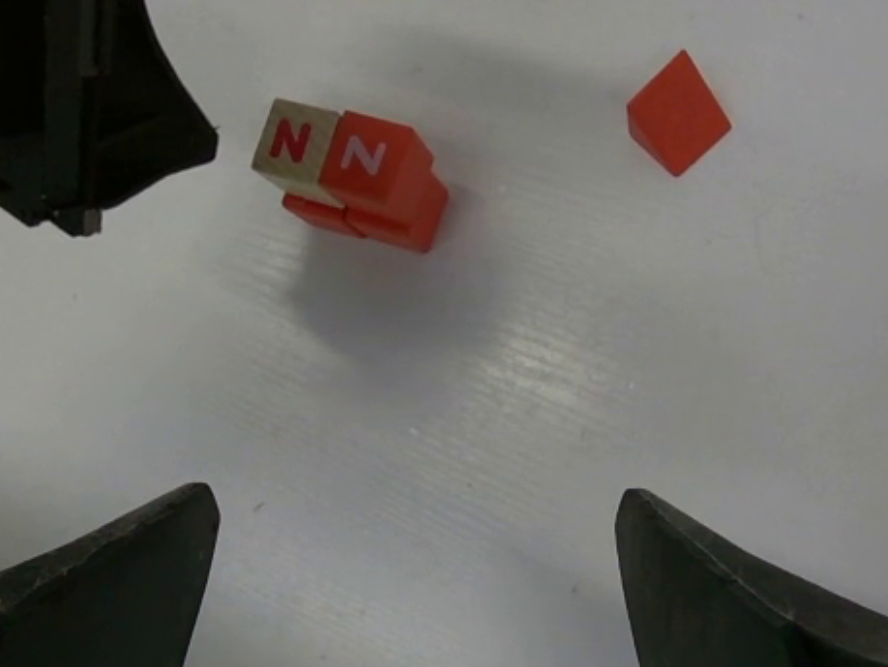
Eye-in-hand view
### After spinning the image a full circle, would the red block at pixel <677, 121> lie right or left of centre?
right

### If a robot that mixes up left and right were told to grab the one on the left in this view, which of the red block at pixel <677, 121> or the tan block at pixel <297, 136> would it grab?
the red block

